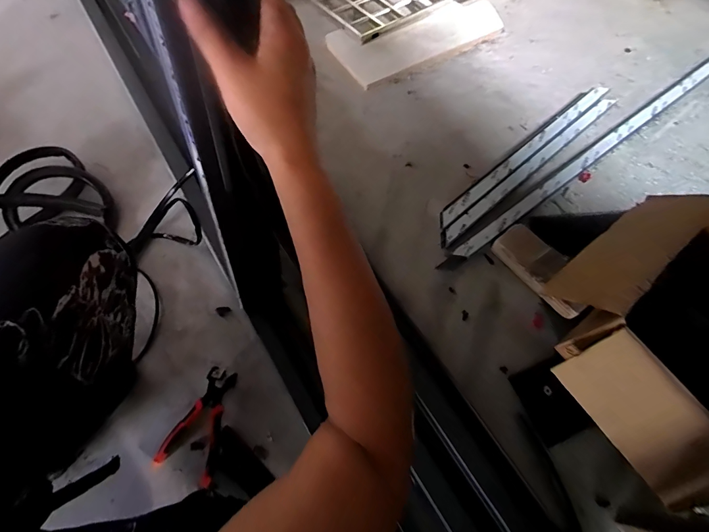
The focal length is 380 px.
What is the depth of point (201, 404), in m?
0.61
